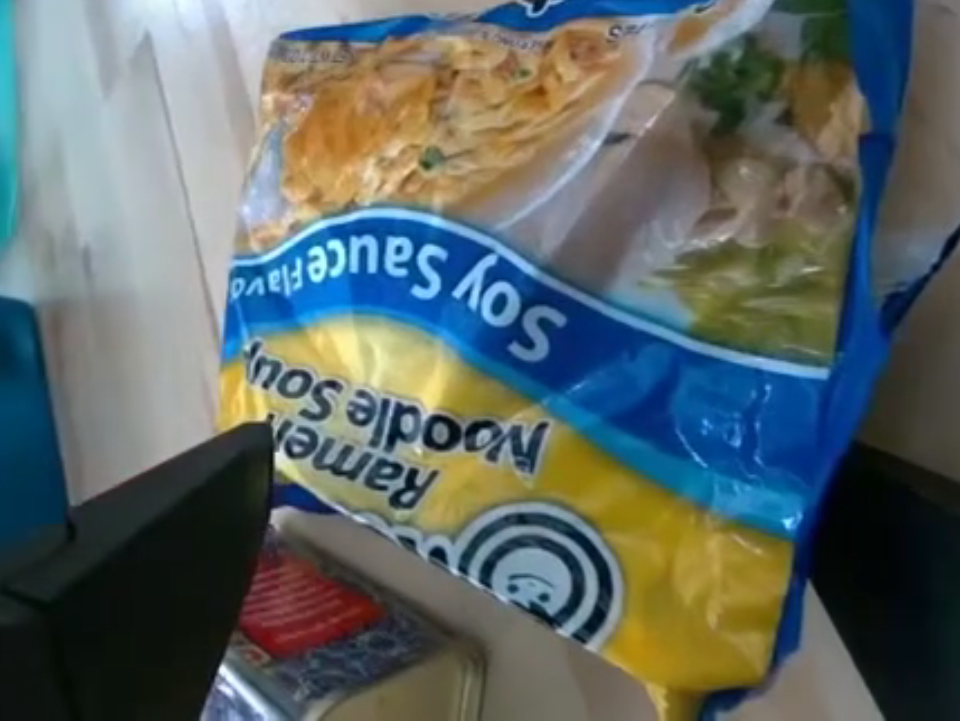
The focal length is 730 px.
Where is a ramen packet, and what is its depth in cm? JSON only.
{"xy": [560, 319], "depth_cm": 9.0}
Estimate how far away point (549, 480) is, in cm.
8.9
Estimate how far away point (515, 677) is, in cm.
13.5
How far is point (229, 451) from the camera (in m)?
0.093
